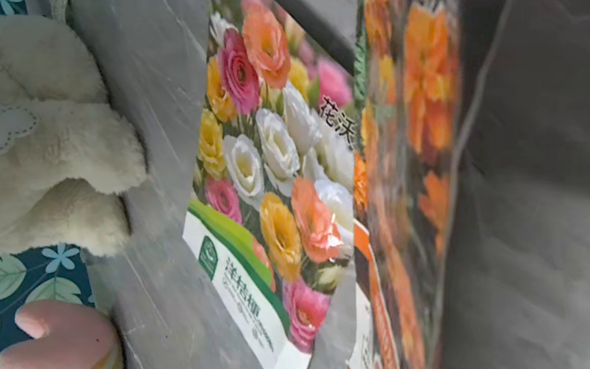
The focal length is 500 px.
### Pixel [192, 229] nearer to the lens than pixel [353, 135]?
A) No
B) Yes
A) No

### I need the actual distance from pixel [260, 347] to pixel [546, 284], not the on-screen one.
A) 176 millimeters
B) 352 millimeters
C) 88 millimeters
A) 176 millimeters

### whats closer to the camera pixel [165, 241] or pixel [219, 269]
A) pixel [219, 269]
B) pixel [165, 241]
A) pixel [219, 269]

